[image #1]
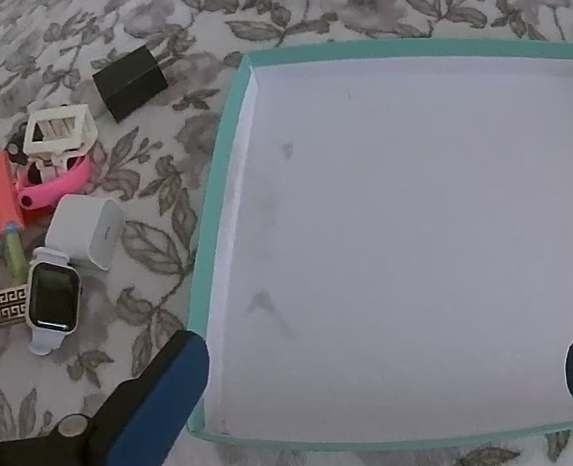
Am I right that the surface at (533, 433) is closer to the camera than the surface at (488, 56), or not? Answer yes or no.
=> Yes.
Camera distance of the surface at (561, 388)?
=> Approximately 16.4 centimetres.
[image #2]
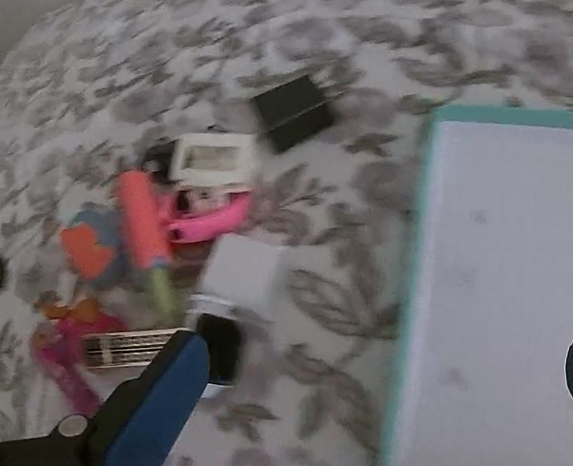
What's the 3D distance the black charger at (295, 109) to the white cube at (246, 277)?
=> Approximately 12.5 centimetres.
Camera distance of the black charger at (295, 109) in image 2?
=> Approximately 29.1 centimetres.
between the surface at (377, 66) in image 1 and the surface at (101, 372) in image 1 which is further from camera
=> The surface at (377, 66) in image 1.
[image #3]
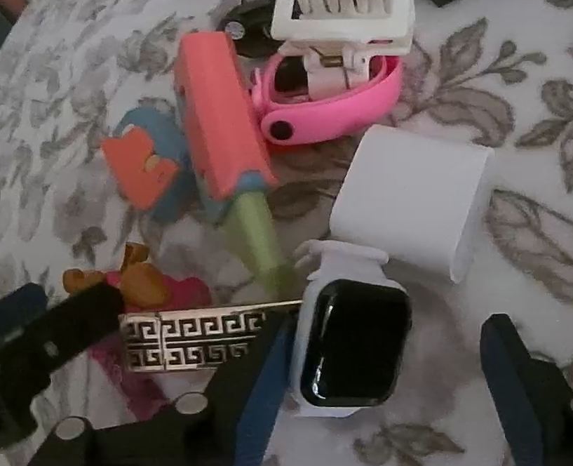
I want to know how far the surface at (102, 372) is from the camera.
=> Approximately 20.8 centimetres.
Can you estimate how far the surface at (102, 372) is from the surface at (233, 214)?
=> Approximately 13.2 centimetres.
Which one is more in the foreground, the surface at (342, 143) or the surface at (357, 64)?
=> The surface at (357, 64).
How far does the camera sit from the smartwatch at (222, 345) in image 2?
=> Approximately 22.0 centimetres.
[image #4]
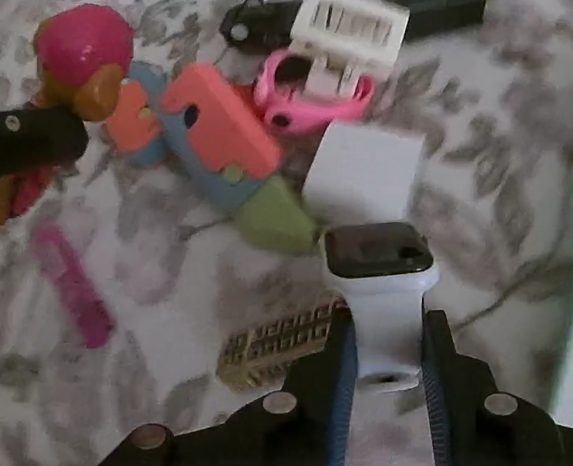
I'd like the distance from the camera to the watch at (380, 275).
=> Approximately 10.9 centimetres.
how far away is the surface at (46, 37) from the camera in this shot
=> Approximately 12.2 centimetres.
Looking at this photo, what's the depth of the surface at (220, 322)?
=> Approximately 18.7 centimetres.
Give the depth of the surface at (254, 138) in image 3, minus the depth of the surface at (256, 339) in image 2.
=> -10.7 centimetres.
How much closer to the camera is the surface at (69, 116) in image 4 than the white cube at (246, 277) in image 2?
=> 10.8 centimetres.
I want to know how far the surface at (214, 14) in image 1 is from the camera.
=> Approximately 35.4 centimetres.
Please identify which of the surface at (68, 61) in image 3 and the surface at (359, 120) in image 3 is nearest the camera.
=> The surface at (359, 120) in image 3.
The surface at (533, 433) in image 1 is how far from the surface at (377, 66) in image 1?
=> Approximately 23.6 centimetres.
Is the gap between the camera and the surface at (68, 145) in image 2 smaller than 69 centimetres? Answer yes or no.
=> Yes.
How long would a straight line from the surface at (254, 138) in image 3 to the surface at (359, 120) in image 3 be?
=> Approximately 3.7 centimetres.
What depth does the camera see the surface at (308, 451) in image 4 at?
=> Approximately 7.1 centimetres.
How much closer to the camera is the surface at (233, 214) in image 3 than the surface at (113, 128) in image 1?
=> 16.9 centimetres.
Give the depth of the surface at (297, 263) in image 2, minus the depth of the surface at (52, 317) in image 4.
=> 4.8 centimetres.
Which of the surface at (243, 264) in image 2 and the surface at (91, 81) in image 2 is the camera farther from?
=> The surface at (91, 81) in image 2.
